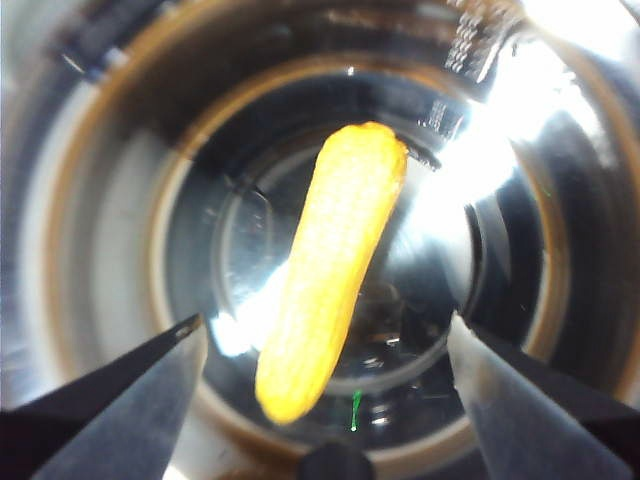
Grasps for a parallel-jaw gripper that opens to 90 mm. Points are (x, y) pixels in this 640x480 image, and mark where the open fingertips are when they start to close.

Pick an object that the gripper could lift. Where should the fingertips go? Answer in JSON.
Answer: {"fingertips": [[277, 255], [390, 289]]}

